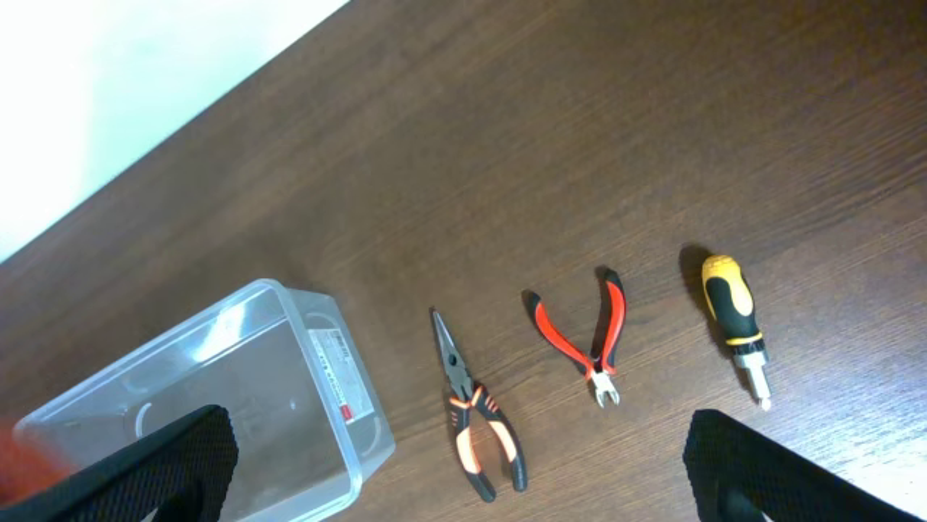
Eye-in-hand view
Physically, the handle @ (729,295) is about 6.9 centimeters in length.
